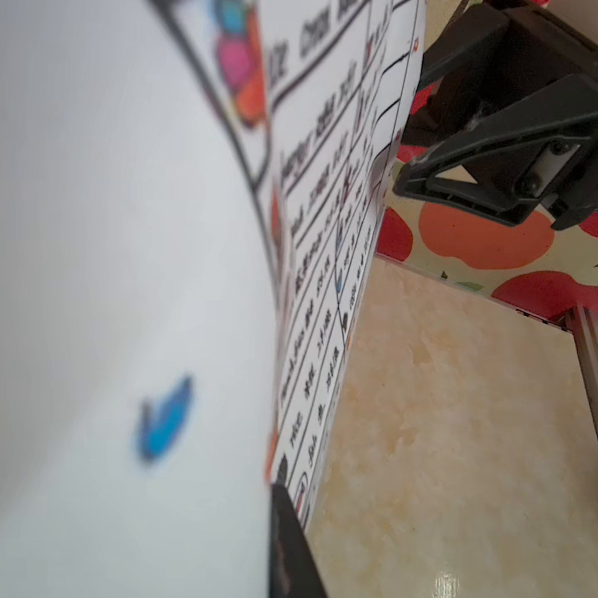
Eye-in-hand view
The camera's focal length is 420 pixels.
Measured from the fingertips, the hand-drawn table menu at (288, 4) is 9.2 cm away.
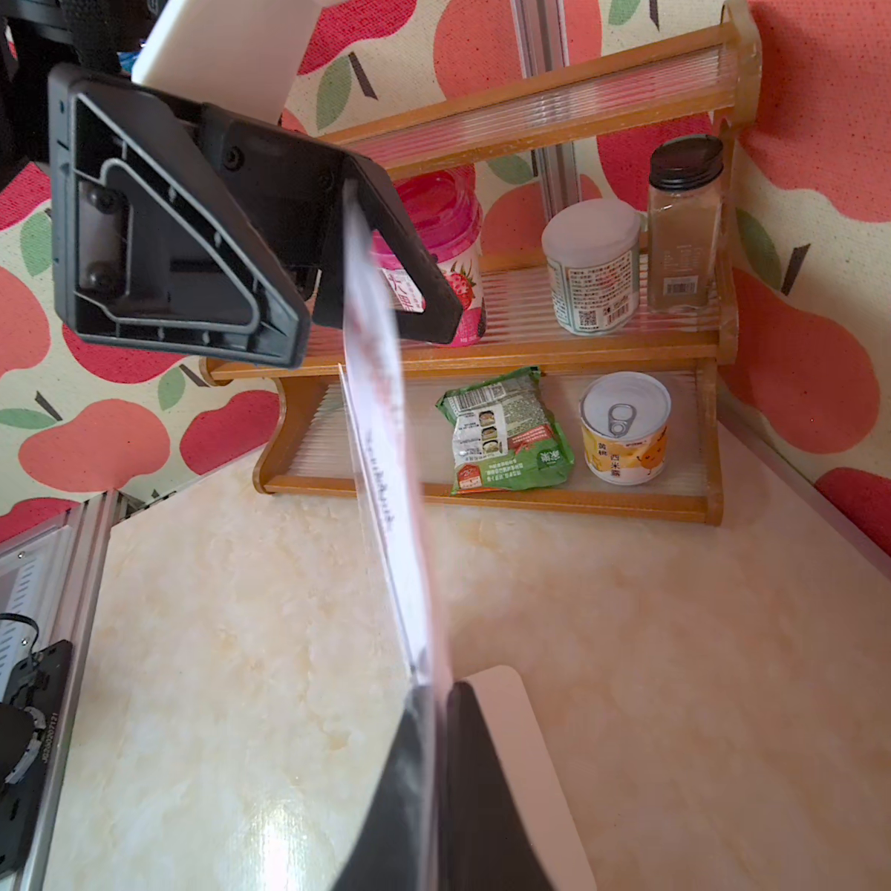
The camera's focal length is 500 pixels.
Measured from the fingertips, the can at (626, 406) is 38.8 cm away.
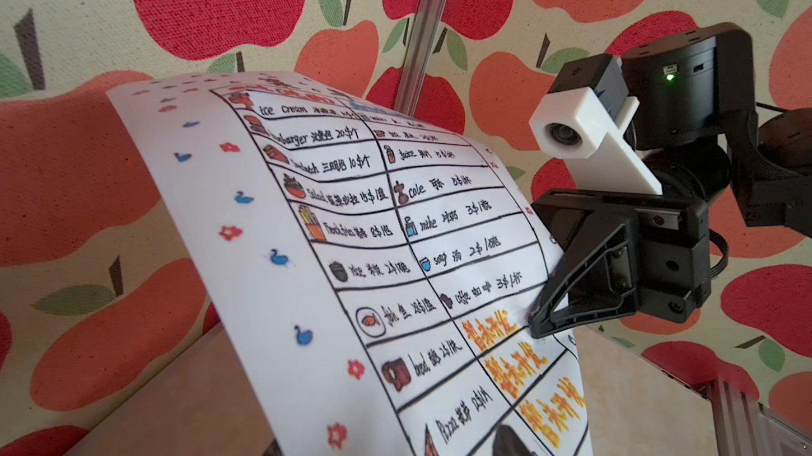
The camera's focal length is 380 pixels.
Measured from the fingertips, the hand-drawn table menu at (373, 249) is 6.9 cm away.
